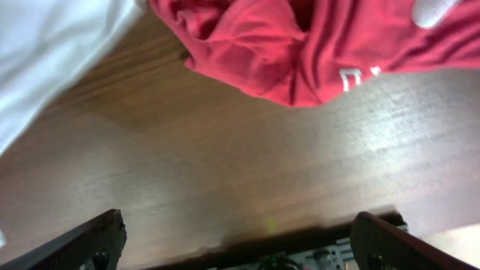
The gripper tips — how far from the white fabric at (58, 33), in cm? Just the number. 29.1
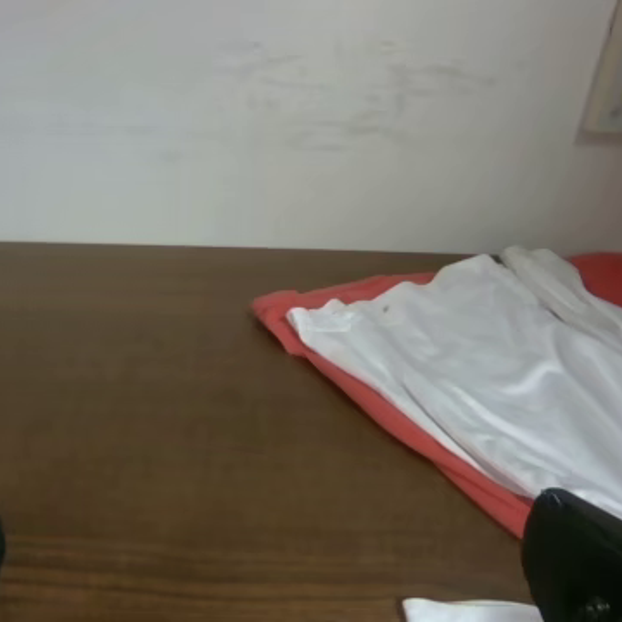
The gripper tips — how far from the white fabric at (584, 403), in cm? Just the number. 35.6
